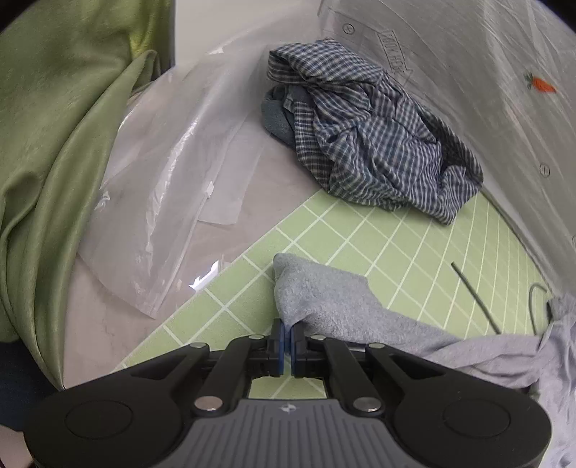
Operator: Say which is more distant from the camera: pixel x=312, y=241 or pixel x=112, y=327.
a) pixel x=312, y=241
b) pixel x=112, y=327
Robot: a
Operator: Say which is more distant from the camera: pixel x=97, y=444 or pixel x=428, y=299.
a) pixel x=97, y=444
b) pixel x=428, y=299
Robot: b
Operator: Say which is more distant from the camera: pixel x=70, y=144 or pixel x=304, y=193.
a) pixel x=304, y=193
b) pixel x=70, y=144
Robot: a
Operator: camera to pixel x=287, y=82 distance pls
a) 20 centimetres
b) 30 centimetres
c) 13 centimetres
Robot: b
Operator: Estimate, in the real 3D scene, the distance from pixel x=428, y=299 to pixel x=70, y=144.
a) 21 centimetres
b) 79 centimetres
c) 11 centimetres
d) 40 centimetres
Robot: d
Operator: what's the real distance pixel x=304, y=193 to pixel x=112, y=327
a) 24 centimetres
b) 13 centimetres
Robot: a
